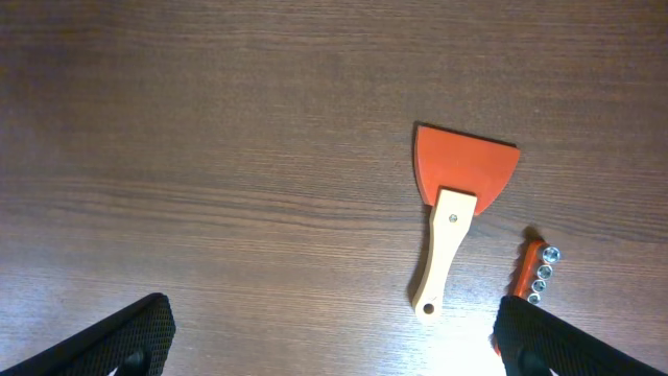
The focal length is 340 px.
depth of the spot at (25, 321) (millimeters) = 352
camera range to the small orange bit holder at pixel (530, 268) (millimeters) = 317
closest to lens, the spot at (601, 349) or the spot at (633, 63) = spot at (601, 349)
the scraper at pixel (449, 224) / the small orange bit holder at pixel (530, 268) distance (millimeters) = 90
the scraper at pixel (449, 224) depth estimate (millimeters) = 312
the spot at (361, 262) depth estimate (millimeters) = 334
depth to the spot at (446, 344) (millimeters) = 337
